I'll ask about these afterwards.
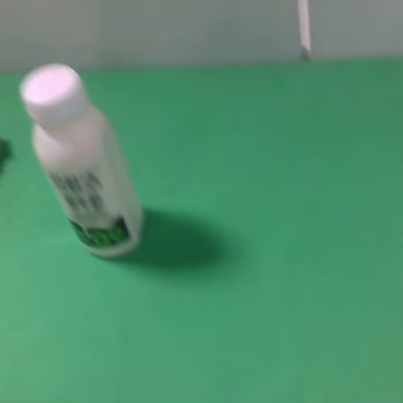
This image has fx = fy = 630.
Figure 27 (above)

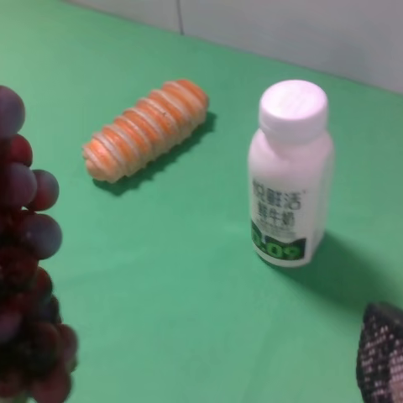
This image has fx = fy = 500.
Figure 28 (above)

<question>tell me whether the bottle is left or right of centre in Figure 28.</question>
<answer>right</answer>
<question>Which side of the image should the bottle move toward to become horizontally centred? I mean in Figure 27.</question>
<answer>right</answer>
